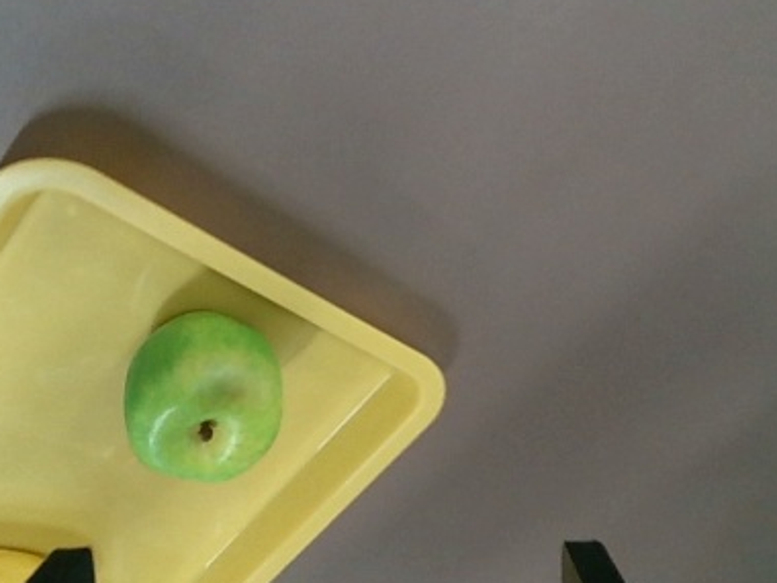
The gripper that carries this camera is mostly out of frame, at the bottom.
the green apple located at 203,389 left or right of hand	left
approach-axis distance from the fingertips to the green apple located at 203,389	20.1 centimeters
